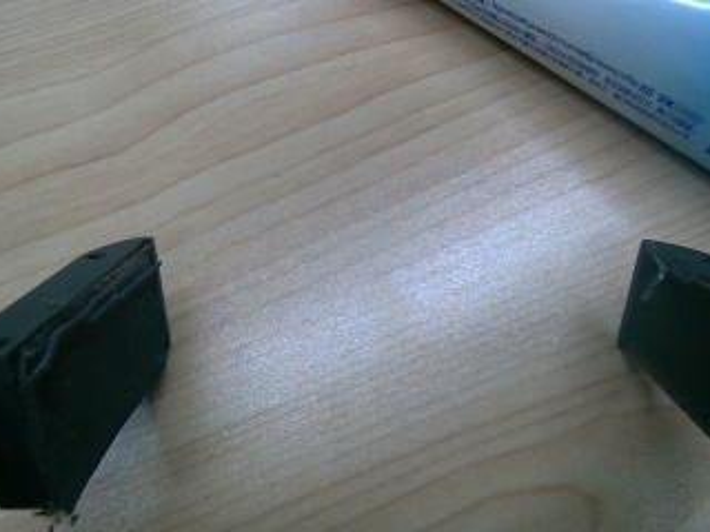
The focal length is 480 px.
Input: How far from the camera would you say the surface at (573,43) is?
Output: roughly 0.113 m
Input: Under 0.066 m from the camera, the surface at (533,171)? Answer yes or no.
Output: no
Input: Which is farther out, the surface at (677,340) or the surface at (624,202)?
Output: the surface at (624,202)
